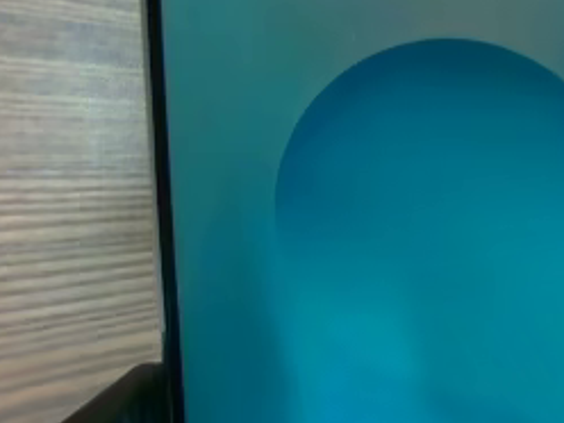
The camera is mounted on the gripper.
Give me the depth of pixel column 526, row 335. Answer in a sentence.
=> The depth is 8.4 centimeters.
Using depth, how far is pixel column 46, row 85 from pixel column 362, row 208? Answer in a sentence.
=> It's about 17.8 centimeters.
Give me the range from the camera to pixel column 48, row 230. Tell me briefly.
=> Roughly 28.4 centimeters from the viewpoint.
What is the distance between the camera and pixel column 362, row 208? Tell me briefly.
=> Roughly 8.3 centimeters.
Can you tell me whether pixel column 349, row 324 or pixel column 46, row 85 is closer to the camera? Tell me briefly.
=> Looks like pixel column 349, row 324.
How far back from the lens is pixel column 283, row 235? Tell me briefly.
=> Maybe 8.6 centimeters.
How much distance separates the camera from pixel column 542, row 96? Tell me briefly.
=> 7.5 centimeters, roughly.
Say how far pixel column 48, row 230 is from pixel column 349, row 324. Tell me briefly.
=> roughly 21.6 centimeters
